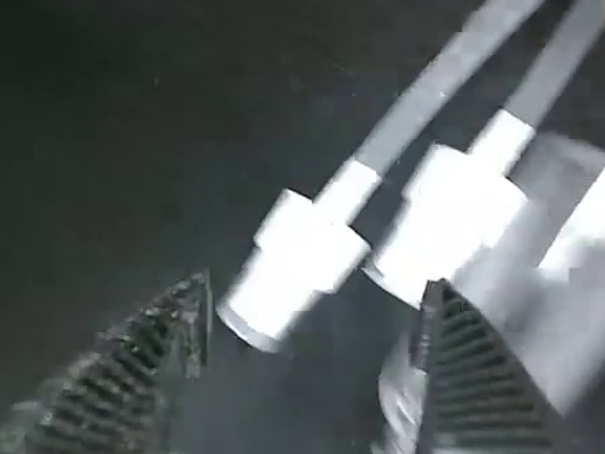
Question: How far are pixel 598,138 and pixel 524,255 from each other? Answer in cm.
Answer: Roughly 4.7 cm.

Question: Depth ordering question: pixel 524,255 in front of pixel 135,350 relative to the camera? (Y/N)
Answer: N.

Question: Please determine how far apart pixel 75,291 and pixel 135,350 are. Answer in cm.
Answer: Around 8.4 cm, point to point.

